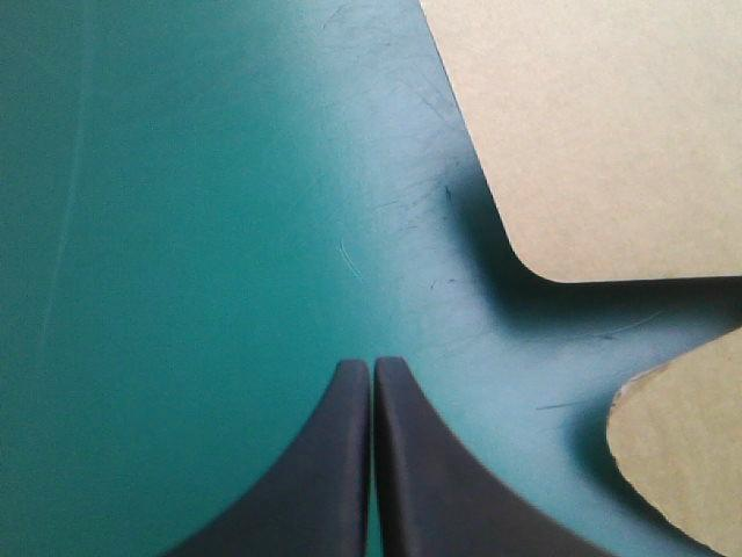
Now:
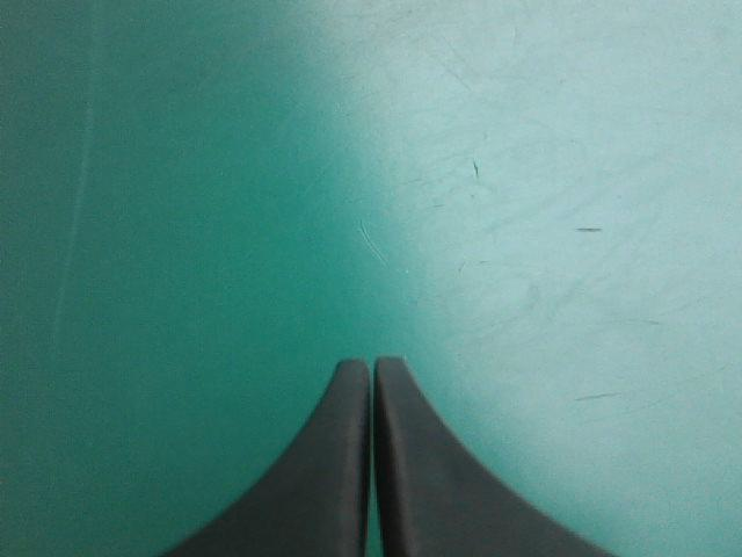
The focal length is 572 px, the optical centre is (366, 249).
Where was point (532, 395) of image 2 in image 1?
[496, 403]
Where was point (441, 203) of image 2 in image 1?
[415, 225]
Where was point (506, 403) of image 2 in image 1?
[472, 411]
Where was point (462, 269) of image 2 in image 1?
[433, 287]
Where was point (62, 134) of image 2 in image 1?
[53, 150]
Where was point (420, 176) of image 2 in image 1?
[396, 199]
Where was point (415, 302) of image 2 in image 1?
[390, 317]
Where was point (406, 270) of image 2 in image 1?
[382, 287]
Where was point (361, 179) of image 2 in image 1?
[341, 200]
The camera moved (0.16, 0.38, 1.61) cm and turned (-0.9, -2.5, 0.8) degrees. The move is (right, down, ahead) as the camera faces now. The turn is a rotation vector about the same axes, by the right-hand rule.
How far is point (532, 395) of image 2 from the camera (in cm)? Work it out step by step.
In image 1: (496, 403)
Lens distortion: small
Corrected for the turn = (496, 403) rotated by (0.9, 2.5, -0.8) degrees = (524, 393)
Shift in x = 524 - 532 = -8 px, too small to triangulate
Depth by eye ~ 20.5 cm
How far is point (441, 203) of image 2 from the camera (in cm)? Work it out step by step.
In image 1: (415, 225)
Lens distortion: small
Corrected for the turn = (415, 225) rotated by (0.9, 2.5, -0.8) degrees = (440, 215)
Shift in y = 215 - 203 = 12 px
Pixels from centre = 215 - 249 = -34 px
Depth = (focal length * move down - pixels from centre * move ahead) / shift = (572 * 0.38 - (-34) * 1.61) / 12 = (217.36 - (-54.74)) / 12 = 272.1 / 12 = 22.7 cm
